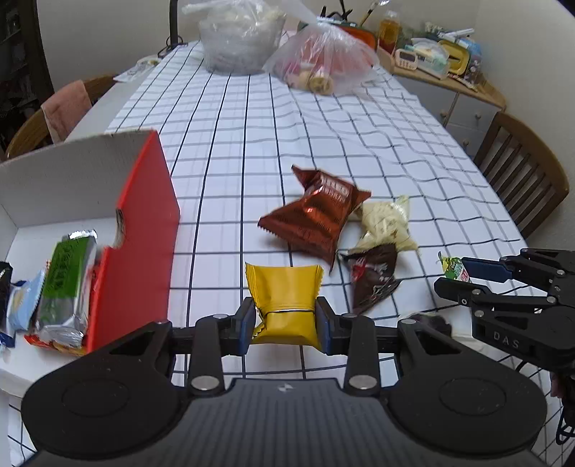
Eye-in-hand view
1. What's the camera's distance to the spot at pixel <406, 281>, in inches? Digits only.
9.8
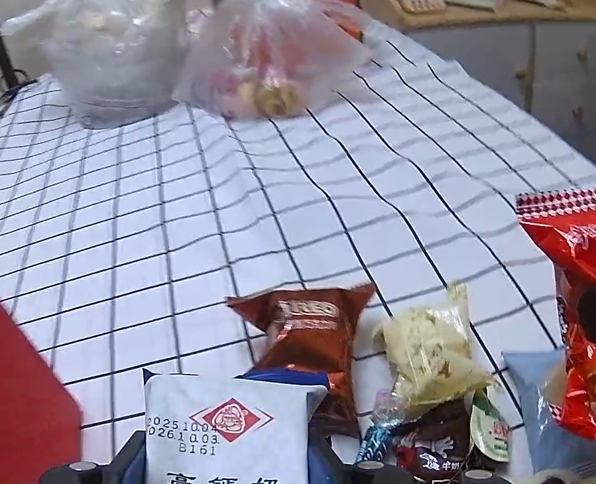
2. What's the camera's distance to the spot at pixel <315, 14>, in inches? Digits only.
19.9
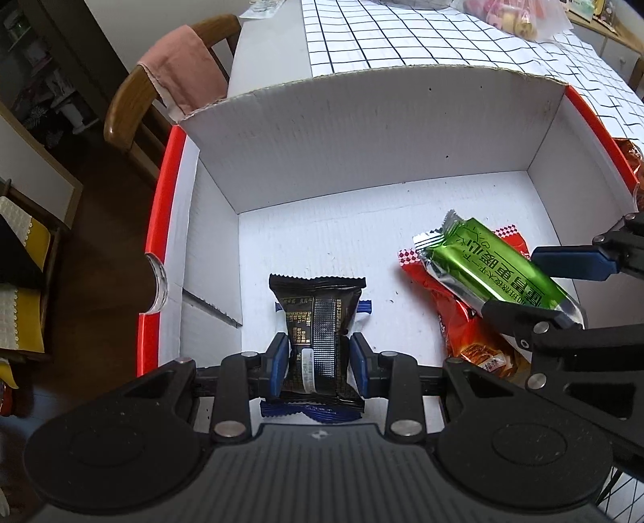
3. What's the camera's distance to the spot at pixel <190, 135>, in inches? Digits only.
6.6
